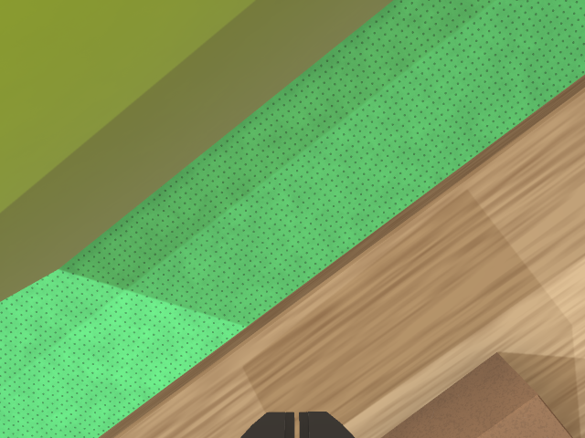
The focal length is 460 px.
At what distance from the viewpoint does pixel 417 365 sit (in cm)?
33.5

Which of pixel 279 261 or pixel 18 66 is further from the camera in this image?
pixel 279 261

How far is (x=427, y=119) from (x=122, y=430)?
103.8 centimetres

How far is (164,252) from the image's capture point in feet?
4.033

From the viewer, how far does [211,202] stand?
3.962 feet

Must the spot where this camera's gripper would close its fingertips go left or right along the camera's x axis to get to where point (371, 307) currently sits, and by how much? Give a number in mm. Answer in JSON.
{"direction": "right", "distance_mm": 55}

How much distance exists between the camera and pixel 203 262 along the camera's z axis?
1235 mm

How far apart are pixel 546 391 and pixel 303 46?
2.073 ft

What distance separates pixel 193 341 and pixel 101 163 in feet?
2.797

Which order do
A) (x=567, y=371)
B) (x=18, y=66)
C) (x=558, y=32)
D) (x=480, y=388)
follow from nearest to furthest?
(x=18, y=66), (x=480, y=388), (x=567, y=371), (x=558, y=32)

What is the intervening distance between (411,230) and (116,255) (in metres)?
1.067

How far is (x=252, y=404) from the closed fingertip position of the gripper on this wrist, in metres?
0.254

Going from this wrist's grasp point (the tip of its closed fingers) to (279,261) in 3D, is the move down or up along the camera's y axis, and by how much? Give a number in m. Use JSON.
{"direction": "down", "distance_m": 0.068}

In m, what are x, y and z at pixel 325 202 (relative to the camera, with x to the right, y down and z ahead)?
(0.087, -0.044, 1.210)

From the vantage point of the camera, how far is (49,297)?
1.248 meters

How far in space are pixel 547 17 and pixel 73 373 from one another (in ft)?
5.072

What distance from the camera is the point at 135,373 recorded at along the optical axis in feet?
4.222

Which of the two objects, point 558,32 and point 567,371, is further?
point 558,32

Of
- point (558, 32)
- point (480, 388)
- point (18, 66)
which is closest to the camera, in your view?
point (18, 66)

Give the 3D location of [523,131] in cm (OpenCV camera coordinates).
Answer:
(15.5, -5.9, 31.2)

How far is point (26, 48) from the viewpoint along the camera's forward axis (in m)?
0.217

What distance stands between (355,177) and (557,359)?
0.890 meters

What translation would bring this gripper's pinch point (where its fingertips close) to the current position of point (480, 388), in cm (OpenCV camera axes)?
(12.6, 7.0, 21.1)

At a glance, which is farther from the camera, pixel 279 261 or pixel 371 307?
pixel 279 261

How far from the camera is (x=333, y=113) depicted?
3.844ft

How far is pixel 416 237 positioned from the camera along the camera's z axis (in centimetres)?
31.9

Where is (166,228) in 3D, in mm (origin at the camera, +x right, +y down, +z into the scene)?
(-330, 25, 1218)
